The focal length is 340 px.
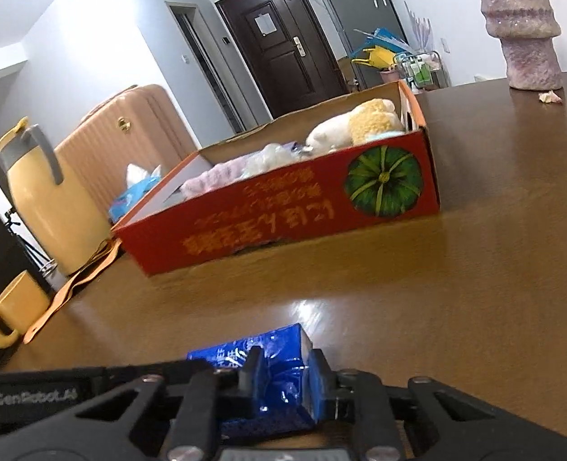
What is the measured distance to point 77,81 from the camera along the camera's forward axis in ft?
8.517

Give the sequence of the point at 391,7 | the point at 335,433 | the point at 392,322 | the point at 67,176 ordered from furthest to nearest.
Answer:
the point at 391,7 > the point at 67,176 > the point at 392,322 > the point at 335,433

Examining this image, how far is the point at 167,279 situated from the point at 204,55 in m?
3.867

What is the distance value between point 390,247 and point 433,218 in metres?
0.045

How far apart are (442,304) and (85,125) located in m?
0.694

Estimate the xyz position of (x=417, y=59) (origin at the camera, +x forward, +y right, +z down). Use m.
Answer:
(1.661, 0.757, -1.018)

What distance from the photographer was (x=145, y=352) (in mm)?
250

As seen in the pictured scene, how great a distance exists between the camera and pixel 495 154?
0.285 meters

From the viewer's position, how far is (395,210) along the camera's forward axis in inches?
9.84

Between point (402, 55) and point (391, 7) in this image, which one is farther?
point (391, 7)

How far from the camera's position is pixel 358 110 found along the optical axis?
0.371 metres

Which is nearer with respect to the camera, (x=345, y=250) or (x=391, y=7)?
(x=345, y=250)

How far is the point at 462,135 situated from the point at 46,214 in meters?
0.664

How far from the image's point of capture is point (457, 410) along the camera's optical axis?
0.225 feet

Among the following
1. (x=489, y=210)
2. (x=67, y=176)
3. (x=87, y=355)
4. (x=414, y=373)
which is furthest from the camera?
(x=67, y=176)

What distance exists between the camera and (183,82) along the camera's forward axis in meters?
2.859

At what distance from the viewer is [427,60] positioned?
5.536ft

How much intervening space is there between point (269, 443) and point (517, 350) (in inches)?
5.02

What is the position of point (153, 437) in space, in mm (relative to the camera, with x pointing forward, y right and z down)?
(64, -32, 48)

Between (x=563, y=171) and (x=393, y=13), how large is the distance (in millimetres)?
2921

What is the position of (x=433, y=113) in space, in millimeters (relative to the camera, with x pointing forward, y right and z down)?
(449, 222, -183)

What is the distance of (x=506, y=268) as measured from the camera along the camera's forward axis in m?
0.170

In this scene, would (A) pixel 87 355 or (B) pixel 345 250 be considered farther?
(A) pixel 87 355
